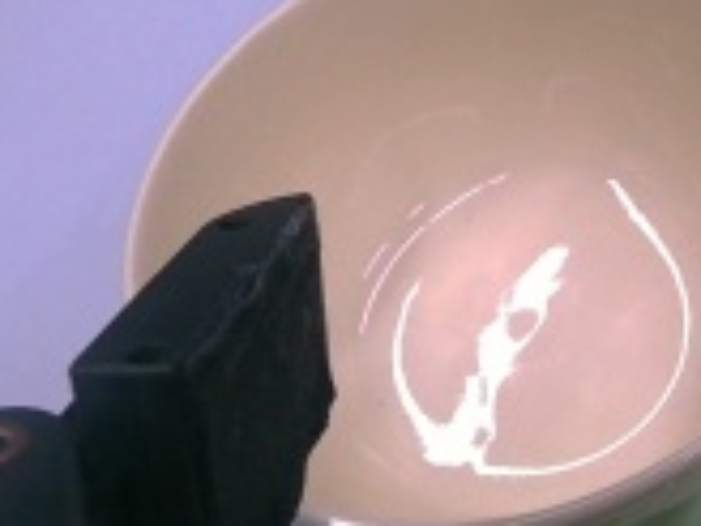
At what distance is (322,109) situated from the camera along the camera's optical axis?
195mm

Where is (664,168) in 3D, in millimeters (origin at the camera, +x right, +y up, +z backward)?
(65, 20, -185)

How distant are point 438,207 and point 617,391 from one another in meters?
0.057

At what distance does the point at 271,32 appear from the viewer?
0.186 metres

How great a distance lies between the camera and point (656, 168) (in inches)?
7.34

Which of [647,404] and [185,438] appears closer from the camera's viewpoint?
[185,438]

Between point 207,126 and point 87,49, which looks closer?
point 207,126

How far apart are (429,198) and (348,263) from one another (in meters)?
0.023

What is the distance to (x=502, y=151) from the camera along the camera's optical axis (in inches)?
8.00

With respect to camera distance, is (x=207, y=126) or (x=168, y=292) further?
(x=207, y=126)

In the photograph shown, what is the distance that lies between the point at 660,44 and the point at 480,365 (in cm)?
7.4

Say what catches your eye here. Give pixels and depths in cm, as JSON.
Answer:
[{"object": "cream bowl", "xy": [502, 220], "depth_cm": 20.3}]

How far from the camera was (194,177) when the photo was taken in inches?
7.06

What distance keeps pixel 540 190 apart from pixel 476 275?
0.024 meters

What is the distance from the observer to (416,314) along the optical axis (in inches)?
7.92

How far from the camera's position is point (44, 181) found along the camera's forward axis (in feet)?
0.962

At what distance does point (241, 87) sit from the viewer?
185 mm

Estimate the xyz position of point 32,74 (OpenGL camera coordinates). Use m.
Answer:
(-0.098, 0.059, -0.324)
